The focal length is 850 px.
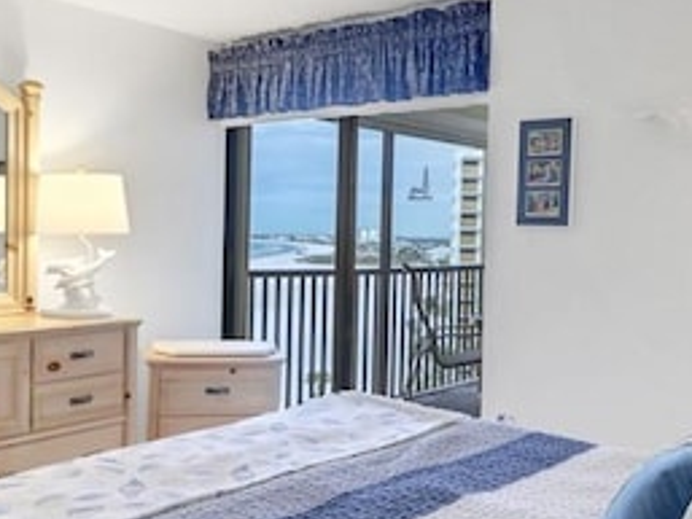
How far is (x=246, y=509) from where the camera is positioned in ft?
5.28

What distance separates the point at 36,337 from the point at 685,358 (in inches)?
98.4

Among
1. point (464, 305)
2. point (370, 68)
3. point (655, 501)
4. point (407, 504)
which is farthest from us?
point (464, 305)

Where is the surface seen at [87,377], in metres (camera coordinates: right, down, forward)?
(-1.11, 0.51, 3.59)

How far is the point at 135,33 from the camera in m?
4.30

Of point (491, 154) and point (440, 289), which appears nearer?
point (491, 154)

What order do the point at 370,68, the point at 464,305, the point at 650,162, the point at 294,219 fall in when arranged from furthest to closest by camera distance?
the point at 464,305 → the point at 294,219 → the point at 370,68 → the point at 650,162

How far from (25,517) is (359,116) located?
3.35 meters

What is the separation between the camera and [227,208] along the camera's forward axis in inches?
191

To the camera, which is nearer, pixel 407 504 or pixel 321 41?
pixel 407 504

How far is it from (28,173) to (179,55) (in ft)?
3.78

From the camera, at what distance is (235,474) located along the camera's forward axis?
5.93 feet

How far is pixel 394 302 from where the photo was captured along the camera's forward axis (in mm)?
5114

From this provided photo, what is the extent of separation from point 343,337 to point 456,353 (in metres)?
1.29

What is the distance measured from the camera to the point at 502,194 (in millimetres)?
3608

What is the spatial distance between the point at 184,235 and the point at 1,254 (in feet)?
3.56

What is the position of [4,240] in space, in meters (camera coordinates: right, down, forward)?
(-1.53, -0.08, 3.73)

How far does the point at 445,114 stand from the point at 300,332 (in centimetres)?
160

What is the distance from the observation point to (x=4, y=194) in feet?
12.3

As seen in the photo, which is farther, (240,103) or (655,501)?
(240,103)

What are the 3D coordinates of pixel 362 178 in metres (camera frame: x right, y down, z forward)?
(0.08, -0.44, 4.74)

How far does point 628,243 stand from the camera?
3282mm

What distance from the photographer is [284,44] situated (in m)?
4.37
